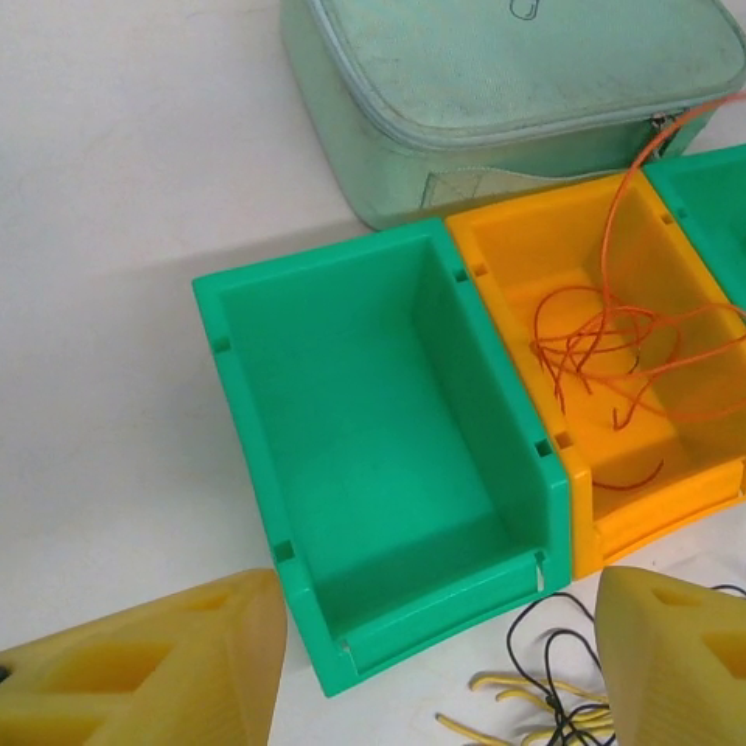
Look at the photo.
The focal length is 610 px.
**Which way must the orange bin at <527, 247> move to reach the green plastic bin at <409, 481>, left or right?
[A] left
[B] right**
A

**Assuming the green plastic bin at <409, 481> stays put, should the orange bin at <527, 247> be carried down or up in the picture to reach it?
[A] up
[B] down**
B

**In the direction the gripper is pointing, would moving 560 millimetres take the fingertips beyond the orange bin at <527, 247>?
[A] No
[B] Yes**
B

